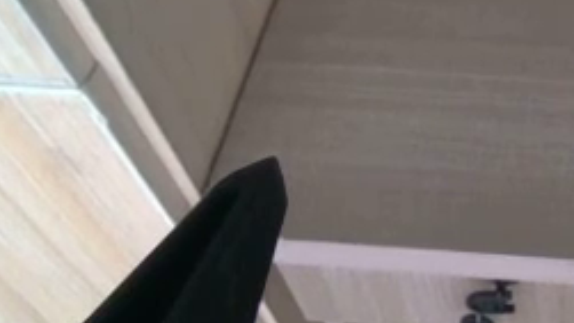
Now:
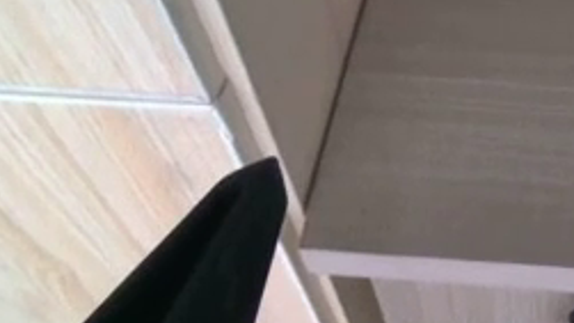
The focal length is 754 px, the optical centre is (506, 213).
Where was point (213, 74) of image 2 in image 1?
[80, 59]
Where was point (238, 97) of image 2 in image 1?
[112, 82]
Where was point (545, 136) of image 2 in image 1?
[444, 122]
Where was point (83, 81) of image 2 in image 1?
out of view
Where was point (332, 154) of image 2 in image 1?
[234, 141]
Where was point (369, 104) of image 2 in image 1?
[274, 92]
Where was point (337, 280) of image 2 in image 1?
hidden
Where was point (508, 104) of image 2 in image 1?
[411, 91]
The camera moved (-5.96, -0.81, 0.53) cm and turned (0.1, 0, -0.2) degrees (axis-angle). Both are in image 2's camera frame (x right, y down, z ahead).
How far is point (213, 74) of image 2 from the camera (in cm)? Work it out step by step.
Match in image 1: (80, 59)
Lens distortion: too large to triangulate
Depth ≈ 31.0 cm
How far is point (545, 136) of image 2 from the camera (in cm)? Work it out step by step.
Match in image 1: (444, 122)
Lens distortion: small
Without the rotation = (444, 122) rotated by (-0.1, 0, 0.2) degrees = (444, 123)
Shift in x = 444 − 545 = -101 px
Pixels from centre = 444 − 506 = -62 px
Depth = (focal length × move right − pixels from centre × move ahead) ÷ shift = (754 × (-5.96) − (-62) × 0.53) ÷ (-101) = (-4493.84 − (-32.86)) ÷ (-101) = -4460.98 ÷ (-101) = 44.2 cm
